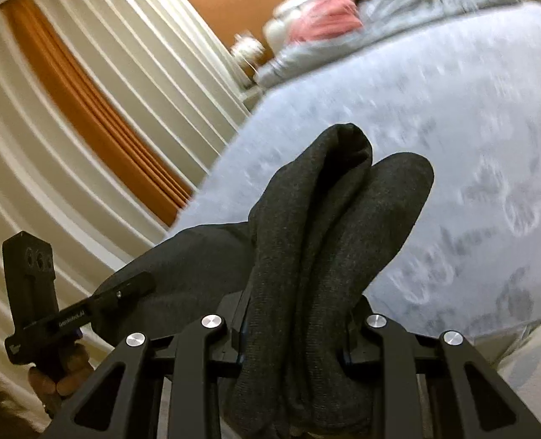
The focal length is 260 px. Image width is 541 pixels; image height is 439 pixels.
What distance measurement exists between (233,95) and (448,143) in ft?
6.90

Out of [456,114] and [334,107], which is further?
[334,107]

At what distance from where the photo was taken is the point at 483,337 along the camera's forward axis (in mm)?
147

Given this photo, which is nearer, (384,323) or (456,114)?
(384,323)

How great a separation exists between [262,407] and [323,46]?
138.6cm

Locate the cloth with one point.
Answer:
[328,235]

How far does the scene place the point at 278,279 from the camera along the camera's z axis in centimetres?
8.4

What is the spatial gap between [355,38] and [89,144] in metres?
1.49

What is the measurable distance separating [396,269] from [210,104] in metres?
1.95

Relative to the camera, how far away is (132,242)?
1.19m

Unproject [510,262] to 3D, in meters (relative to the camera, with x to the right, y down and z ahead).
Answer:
(0.226, 0.046, 0.165)

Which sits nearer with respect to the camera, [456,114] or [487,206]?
[487,206]

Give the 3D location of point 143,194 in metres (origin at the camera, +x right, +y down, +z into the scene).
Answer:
(-0.731, -0.132, 1.357)

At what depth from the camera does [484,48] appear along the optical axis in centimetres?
39.8

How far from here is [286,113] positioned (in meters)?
0.89

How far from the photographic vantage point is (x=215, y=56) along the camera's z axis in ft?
6.61

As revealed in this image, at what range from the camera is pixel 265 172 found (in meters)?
0.63

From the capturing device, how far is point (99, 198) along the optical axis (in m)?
1.11
